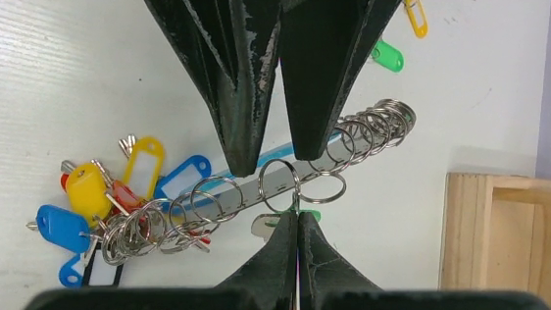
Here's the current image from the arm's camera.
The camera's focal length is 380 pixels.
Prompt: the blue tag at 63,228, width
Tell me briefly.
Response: The estimated width of the blue tag at 63,228 is 0.8 inches.

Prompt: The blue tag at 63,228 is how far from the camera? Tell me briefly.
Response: From where the picture was taken, the blue tag at 63,228 is about 8.7 inches away.

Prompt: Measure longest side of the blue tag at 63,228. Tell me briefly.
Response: The length of the blue tag at 63,228 is about 1.3 inches.

